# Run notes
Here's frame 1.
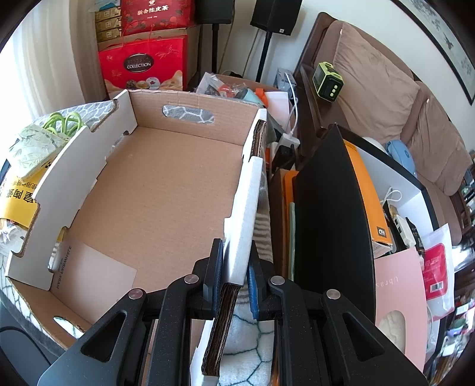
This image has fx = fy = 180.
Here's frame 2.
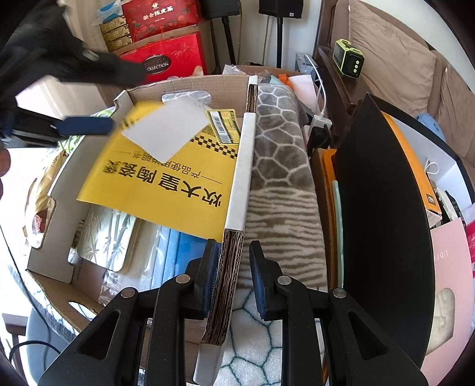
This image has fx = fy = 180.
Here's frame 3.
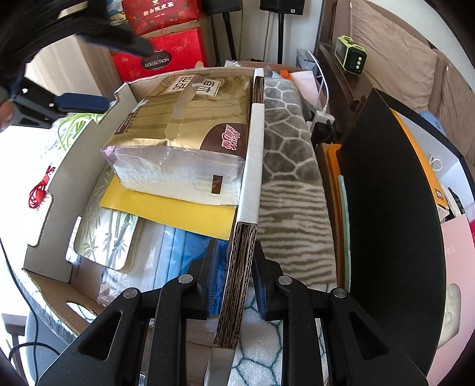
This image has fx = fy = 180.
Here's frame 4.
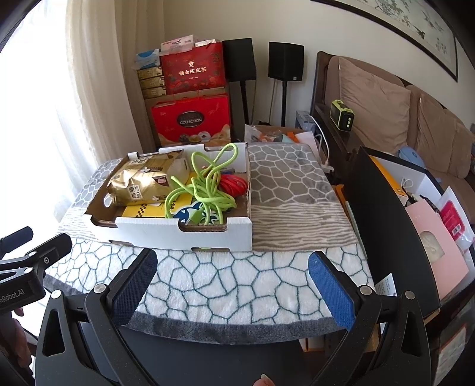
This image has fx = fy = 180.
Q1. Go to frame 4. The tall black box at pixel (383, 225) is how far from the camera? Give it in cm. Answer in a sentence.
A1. The camera is 20.9 cm from the tall black box at pixel (383, 225).

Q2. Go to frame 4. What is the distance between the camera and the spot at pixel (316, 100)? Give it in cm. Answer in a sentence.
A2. It's 92.0 cm away.

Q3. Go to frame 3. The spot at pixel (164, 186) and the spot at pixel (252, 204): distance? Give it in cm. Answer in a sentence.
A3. The distance is about 7.2 cm.

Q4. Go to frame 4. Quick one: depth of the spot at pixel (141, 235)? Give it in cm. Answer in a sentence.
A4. I'd estimate 21.2 cm.

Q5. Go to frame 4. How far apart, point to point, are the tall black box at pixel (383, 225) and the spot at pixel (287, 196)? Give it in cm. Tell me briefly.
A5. ~17.3 cm

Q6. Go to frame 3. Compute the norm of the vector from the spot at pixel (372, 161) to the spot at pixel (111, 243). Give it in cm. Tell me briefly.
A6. Looks like 24.7 cm.

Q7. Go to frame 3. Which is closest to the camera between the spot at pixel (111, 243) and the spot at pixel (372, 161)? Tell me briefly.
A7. The spot at pixel (111, 243), by the look of it.

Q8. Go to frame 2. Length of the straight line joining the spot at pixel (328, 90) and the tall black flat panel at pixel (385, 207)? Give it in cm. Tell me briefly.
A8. 52.0 cm or so.

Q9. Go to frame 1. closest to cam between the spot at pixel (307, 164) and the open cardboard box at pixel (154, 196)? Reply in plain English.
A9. The open cardboard box at pixel (154, 196), by the look of it.

